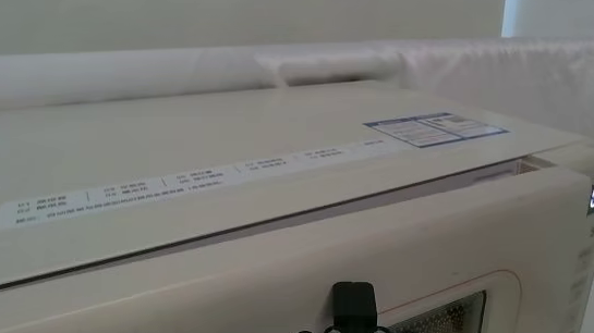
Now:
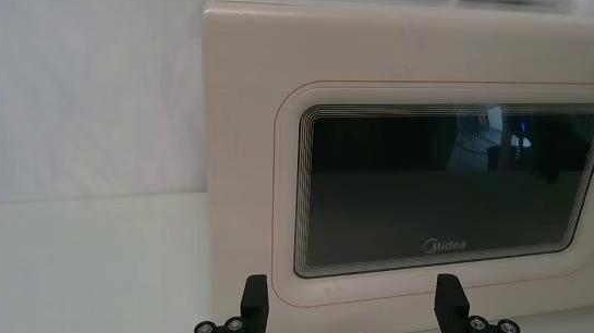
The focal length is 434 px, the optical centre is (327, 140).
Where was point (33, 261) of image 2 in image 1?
out of view
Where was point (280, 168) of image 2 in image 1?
out of view
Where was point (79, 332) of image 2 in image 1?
out of view
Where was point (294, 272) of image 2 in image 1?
out of view
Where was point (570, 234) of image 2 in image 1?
out of view
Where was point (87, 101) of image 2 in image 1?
out of view
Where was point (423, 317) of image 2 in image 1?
out of view
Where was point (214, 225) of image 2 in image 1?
out of view
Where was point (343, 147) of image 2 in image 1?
out of view
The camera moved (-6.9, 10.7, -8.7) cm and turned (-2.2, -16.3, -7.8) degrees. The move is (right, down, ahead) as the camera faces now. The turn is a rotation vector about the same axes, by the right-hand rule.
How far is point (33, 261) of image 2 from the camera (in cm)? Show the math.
Same point in image 1: out of view, so can't triangulate
Estimated depth ≈ 41.4 cm
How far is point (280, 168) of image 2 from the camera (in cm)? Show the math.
Same point in image 1: out of view, so can't triangulate
Estimated depth ≈ 25.7 cm
